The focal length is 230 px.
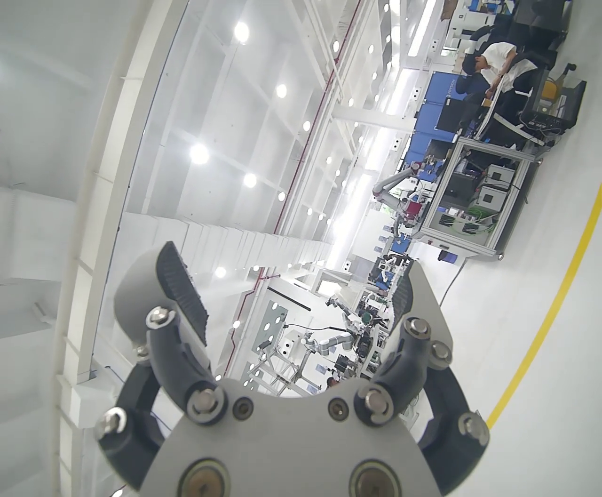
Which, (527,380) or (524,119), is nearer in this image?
(527,380)

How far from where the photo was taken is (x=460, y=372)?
2245 millimetres

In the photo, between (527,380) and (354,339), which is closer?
(527,380)

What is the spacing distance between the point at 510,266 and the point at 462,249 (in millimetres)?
569

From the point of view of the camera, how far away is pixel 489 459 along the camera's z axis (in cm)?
131.9

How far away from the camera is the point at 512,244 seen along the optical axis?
2.278 m

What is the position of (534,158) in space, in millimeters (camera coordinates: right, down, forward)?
(2621, -1017, 2229)

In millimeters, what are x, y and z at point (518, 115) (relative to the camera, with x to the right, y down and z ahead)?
(2442, -1483, 2207)

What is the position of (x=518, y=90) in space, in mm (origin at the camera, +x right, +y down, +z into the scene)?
(2382, -1706, 2114)

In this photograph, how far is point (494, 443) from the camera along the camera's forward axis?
4.463ft

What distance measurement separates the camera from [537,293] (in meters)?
1.606

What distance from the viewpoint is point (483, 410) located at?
1.639 meters

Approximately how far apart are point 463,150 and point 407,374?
11.726 ft

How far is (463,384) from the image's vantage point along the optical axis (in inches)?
82.91

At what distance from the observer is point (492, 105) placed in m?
2.184

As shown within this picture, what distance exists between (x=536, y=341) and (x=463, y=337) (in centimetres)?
123.1

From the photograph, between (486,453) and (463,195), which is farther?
(463,195)

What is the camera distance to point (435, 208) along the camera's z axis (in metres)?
2.778

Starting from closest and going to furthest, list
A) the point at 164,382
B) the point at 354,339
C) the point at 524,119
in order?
the point at 164,382
the point at 524,119
the point at 354,339

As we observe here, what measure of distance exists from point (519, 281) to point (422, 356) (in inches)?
107.54

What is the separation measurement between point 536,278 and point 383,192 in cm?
206.0

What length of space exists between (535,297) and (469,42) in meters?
3.798

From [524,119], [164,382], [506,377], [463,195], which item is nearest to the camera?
[164,382]
